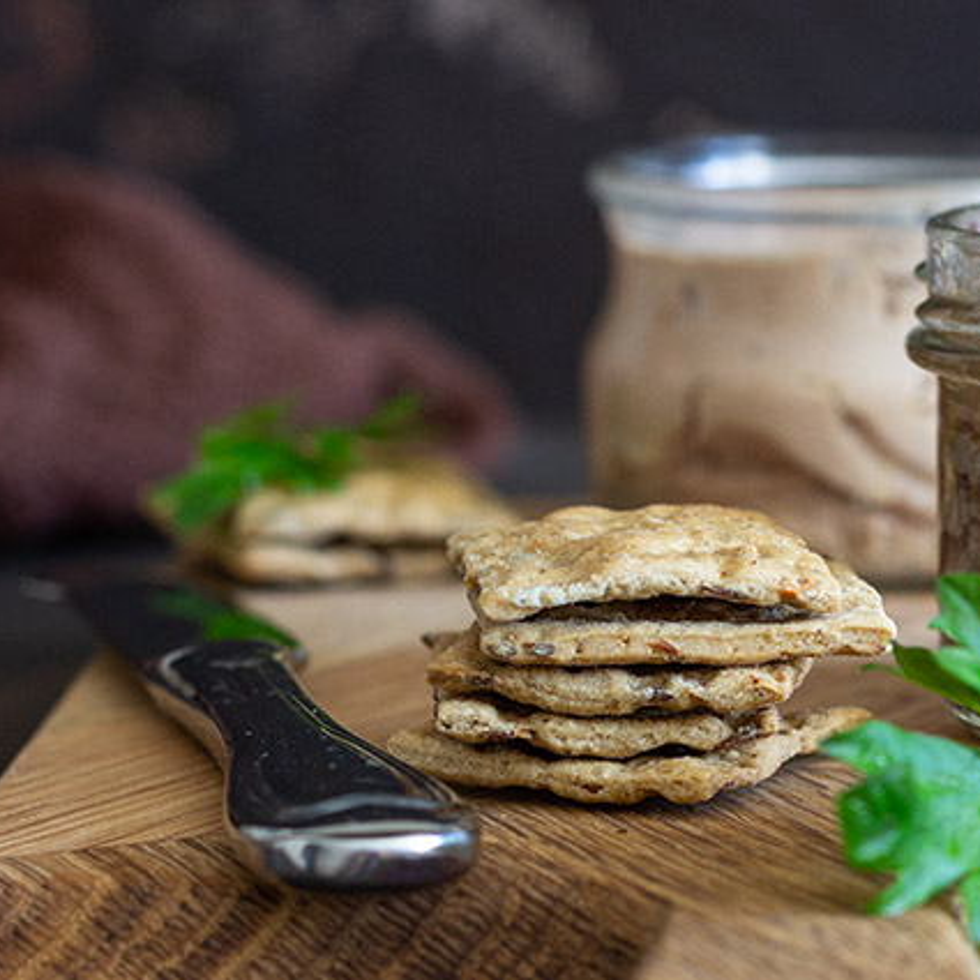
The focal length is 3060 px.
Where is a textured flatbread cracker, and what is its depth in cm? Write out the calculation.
Location: (623, 773)
Endpoints: (397, 755), (863, 718)
Apparent size = sqrt((863 - 397)**2 + (755 - 718)**2) = 467 px
Real size ~ 6.0 cm
Depth = focal length * real size / apparent size = 3060 * 6.0 / 467 = 39.3 cm
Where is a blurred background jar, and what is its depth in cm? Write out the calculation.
Location: (787, 328)
Endpoints: (639, 503), (930, 139)
Apparent size = sqrt((930 - 639)**2 + (503 - 139)**2) = 466 px
Real size ~ 8.0 cm
Depth = focal length * real size / apparent size = 3060 * 8.0 / 466 = 52.5 cm
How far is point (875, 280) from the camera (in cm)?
52.3
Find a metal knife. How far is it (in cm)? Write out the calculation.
Location: (280, 745)
Endpoints: (58, 579), (427, 884)
Apparent size = sqrt((427 - 58)**2 + (884 - 579)**2) = 479 px
Real size ~ 6.0 cm
Depth = focal length * real size / apparent size = 3060 * 6.0 / 479 = 38.3 cm
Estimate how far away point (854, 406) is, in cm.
52.0
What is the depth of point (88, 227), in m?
0.675
